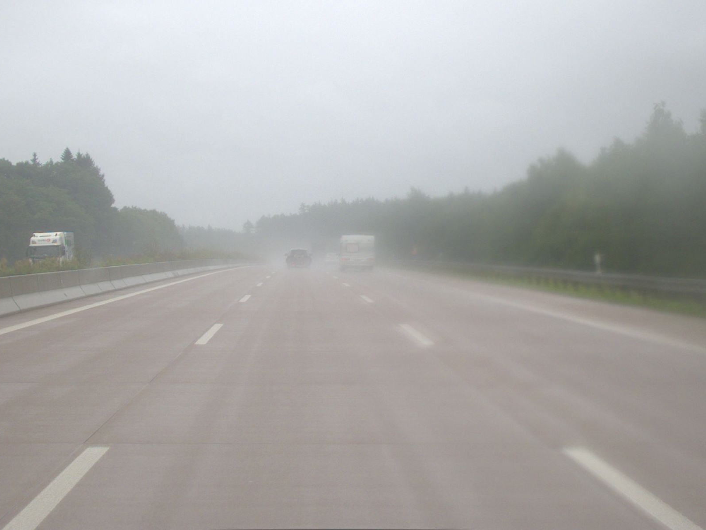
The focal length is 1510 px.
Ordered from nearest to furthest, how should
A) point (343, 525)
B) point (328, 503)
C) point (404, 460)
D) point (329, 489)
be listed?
point (343, 525), point (328, 503), point (329, 489), point (404, 460)

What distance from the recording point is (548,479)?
33.0 ft

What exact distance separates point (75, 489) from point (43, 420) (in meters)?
3.63

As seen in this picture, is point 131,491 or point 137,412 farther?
point 137,412

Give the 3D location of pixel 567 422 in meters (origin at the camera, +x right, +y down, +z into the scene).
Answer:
(1.84, 1.34, 12.98)

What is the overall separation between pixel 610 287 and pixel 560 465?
1470 inches

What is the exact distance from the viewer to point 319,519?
327 inches

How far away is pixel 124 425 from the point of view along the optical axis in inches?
493

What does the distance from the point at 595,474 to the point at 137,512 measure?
3.25 metres

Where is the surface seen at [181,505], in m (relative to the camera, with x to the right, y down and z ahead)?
(-1.01, 1.41, 8.91)

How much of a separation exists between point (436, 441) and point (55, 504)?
12.2 ft

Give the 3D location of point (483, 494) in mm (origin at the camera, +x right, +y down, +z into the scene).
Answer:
(806, 1403, 9331)

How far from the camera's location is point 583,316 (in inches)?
1302

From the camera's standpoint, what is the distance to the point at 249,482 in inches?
384

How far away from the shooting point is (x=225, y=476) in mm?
9794

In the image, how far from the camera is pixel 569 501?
30.0 feet

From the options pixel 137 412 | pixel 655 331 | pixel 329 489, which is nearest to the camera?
pixel 329 489

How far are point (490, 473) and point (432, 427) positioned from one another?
7.82 ft

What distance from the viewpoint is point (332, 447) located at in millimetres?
11663

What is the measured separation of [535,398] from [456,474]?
5293 millimetres

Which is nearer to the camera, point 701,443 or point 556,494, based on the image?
point 556,494

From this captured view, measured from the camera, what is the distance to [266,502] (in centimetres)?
902

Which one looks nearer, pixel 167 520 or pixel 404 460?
pixel 167 520
